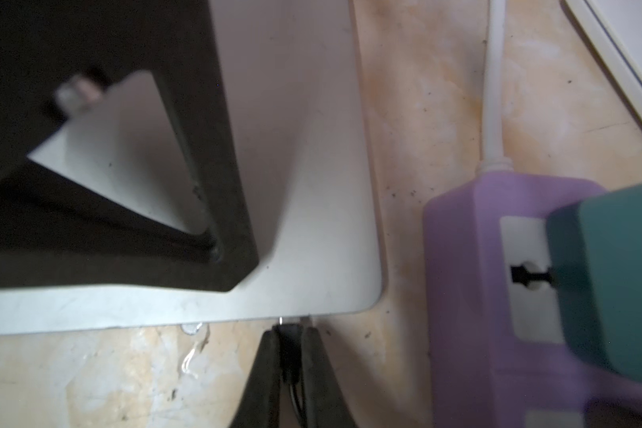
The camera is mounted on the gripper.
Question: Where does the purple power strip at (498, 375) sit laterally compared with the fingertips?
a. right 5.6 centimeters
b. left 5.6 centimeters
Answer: a

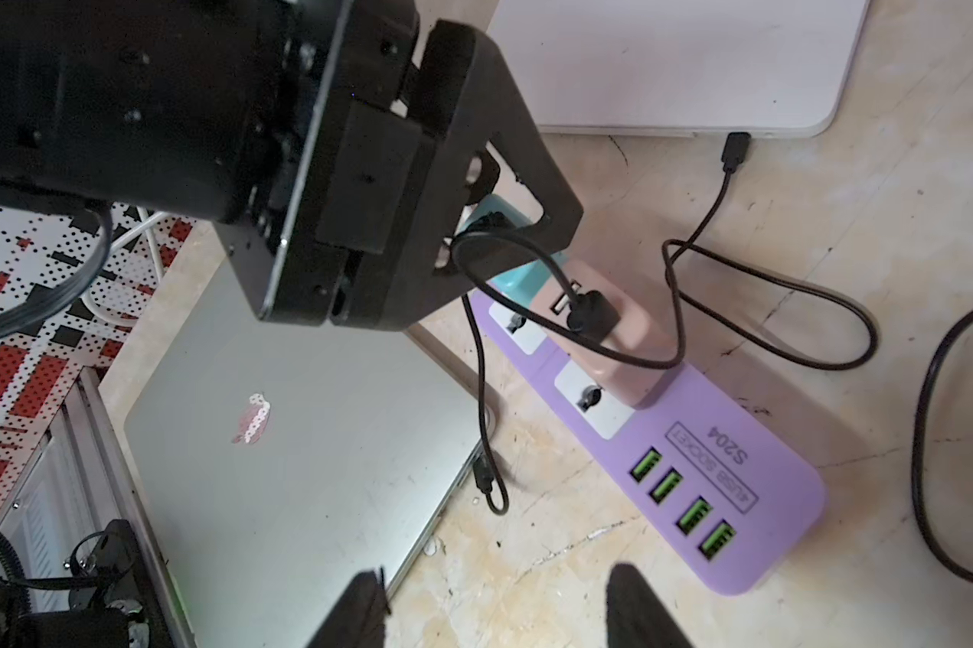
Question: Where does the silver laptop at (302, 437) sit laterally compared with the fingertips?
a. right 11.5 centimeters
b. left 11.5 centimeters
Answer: b

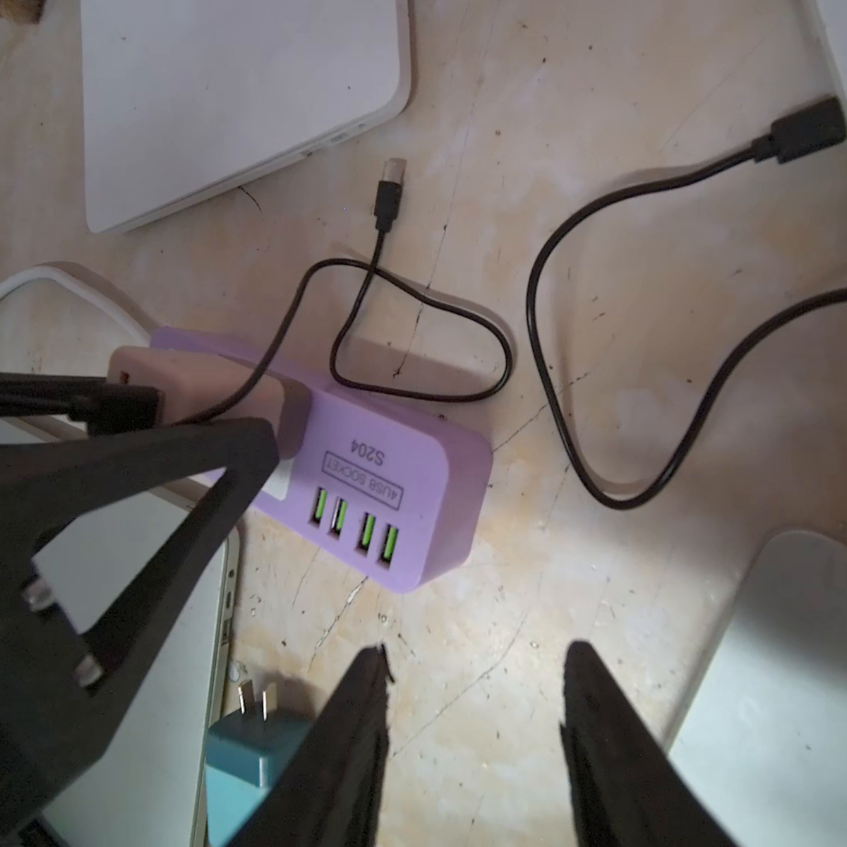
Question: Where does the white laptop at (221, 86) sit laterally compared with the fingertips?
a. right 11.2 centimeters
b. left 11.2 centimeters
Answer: b

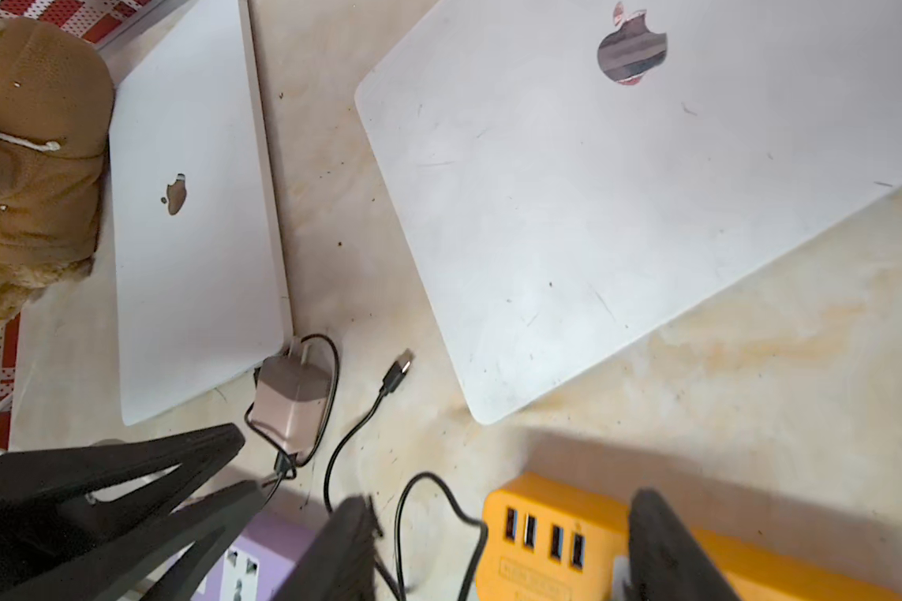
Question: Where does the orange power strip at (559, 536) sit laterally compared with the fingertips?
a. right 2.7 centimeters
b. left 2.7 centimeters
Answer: a

